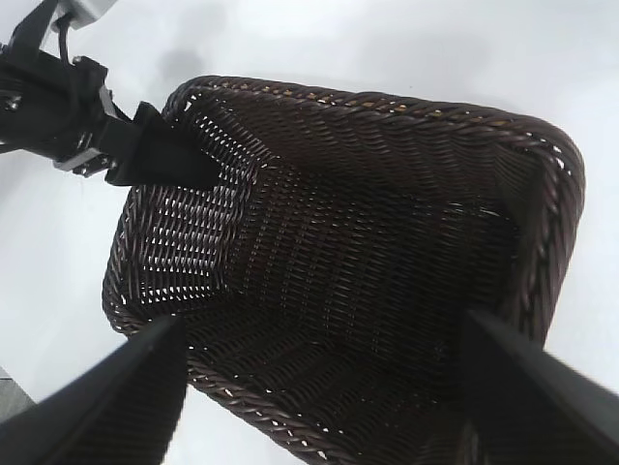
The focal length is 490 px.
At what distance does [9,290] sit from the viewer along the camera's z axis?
23.28 inches

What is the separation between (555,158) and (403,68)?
22.2cm

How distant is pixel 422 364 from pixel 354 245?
9.8cm

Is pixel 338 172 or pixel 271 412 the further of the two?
pixel 338 172

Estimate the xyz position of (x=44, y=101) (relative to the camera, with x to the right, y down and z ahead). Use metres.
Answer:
(-0.152, -0.068, 0.284)

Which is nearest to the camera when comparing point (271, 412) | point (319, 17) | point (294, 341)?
point (271, 412)

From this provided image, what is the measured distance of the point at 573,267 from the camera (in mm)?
306

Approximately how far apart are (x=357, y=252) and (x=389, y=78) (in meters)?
0.152

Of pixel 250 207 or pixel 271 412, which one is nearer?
pixel 271 412

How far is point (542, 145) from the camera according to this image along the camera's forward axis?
0.220 m

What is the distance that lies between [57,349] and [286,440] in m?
0.371

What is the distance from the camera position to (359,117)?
11.17 inches

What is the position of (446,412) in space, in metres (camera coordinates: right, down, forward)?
(0.077, 0.109, 0.287)

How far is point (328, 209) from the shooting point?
15.38 inches

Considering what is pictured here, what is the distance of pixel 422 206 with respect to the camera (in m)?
0.355

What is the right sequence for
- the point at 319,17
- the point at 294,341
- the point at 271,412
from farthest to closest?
the point at 319,17 > the point at 294,341 > the point at 271,412

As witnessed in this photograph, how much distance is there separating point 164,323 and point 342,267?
265 mm

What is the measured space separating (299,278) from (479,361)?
11.01 inches

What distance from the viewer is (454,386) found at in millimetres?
308

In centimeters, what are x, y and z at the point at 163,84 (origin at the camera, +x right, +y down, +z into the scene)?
(-16.7, -15.3, 55.9)

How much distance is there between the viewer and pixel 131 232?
1.227 ft

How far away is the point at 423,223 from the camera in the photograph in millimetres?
351

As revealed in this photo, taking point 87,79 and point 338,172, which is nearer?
point 87,79
